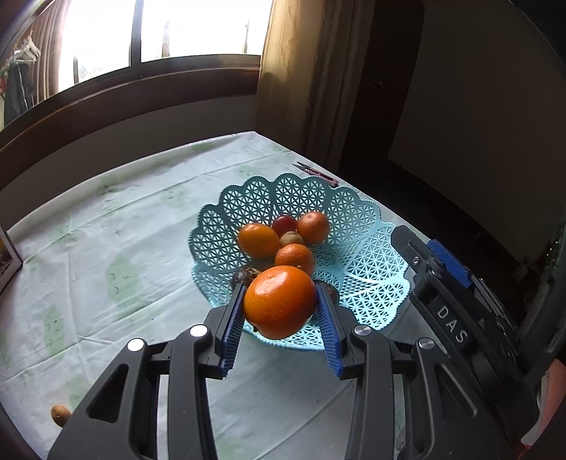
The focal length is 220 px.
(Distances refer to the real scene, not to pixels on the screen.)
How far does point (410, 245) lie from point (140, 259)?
273 mm

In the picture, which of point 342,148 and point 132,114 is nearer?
point 132,114

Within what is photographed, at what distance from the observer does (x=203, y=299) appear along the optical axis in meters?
0.20

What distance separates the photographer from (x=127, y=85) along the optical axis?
40.1 cm

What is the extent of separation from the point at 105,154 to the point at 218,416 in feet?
2.34

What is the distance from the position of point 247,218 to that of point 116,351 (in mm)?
212

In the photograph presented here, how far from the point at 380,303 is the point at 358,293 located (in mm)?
33

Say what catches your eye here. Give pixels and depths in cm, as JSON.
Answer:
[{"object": "basket", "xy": [371, 262], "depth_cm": 22.9}]

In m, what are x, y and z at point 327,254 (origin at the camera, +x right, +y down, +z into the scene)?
(0.057, 0.025, 0.257)

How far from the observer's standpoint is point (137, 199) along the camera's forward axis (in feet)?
0.96

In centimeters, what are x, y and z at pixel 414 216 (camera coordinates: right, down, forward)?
(112.5, -15.2, 158.6)

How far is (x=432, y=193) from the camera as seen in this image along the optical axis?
1960 mm

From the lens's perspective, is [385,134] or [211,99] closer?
[211,99]

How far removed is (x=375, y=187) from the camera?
1.78 meters

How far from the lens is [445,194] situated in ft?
6.24

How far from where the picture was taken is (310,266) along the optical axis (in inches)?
8.10

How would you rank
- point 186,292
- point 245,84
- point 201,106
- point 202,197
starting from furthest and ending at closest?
1. point 245,84
2. point 201,106
3. point 202,197
4. point 186,292

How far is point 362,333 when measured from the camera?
7.2 centimetres
